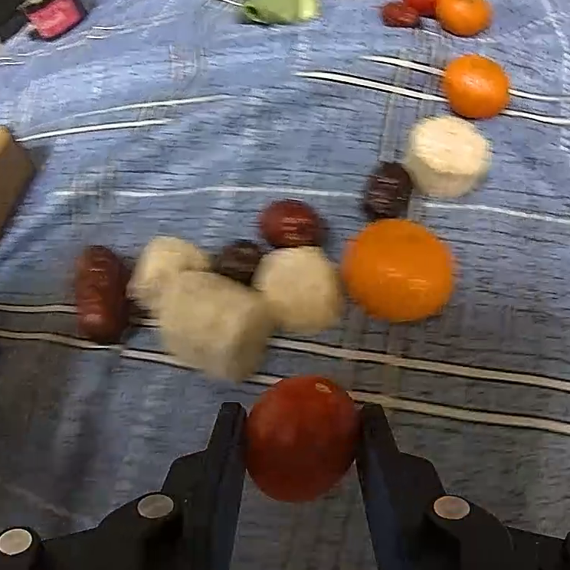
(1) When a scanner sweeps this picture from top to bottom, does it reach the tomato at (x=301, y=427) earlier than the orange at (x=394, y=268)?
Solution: no
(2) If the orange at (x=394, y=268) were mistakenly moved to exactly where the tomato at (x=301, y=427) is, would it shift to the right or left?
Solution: left
